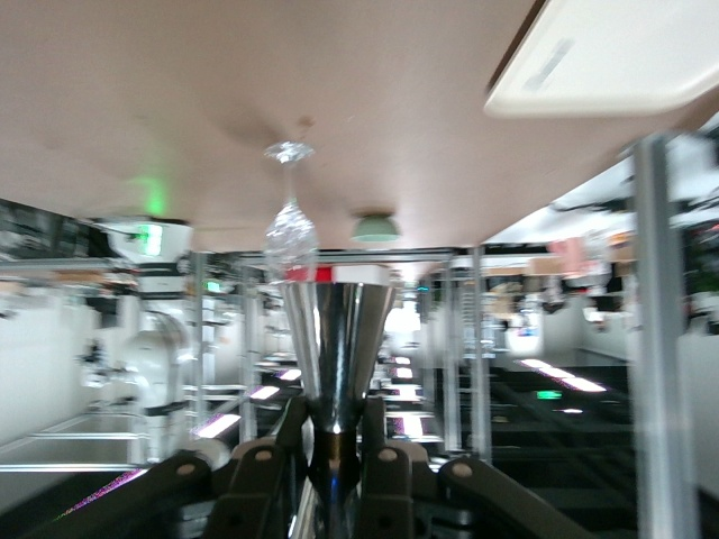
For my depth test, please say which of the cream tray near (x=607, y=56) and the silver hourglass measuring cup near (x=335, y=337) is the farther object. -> cream tray
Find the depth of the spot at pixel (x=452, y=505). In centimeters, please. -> 10.6
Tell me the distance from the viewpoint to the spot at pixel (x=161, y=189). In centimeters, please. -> 83.6
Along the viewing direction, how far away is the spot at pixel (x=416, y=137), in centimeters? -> 59.8
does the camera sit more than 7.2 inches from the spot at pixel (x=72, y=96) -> yes
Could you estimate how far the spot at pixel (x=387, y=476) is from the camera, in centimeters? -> 10.7
